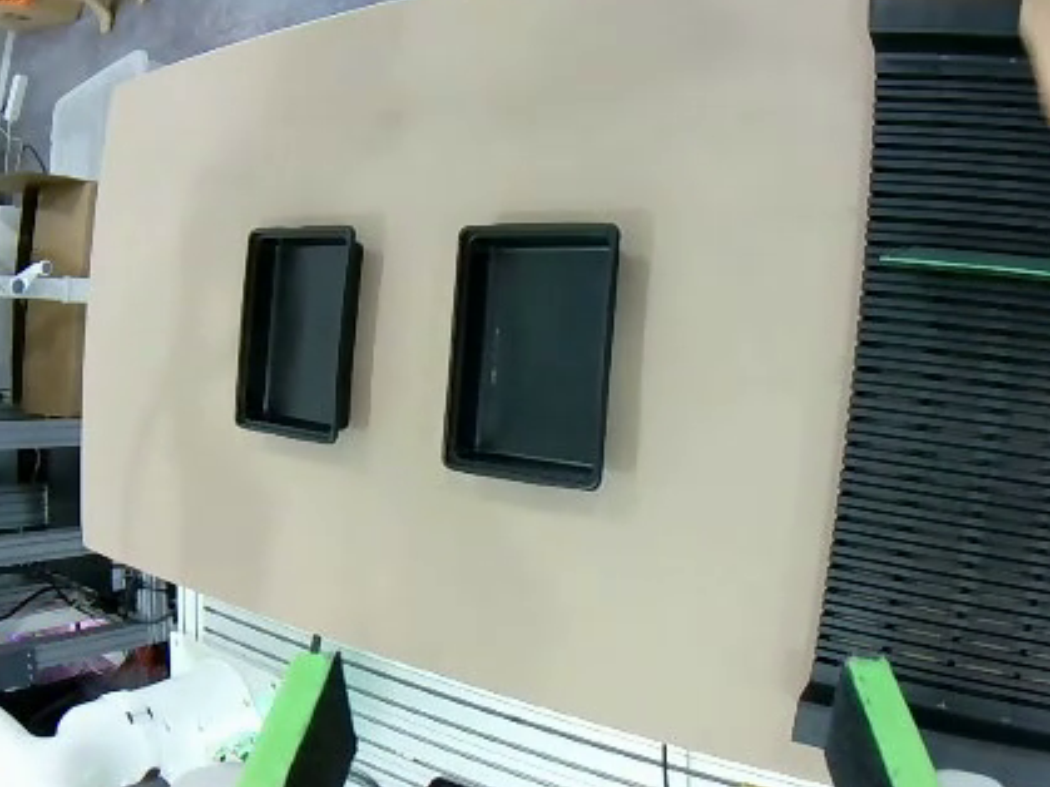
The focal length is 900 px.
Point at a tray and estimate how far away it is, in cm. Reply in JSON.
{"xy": [535, 286], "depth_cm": 68.3}
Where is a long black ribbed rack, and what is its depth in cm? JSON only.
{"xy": [1003, 307], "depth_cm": 49.4}
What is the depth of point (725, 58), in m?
0.597
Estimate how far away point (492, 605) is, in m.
0.714
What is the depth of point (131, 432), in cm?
96.9
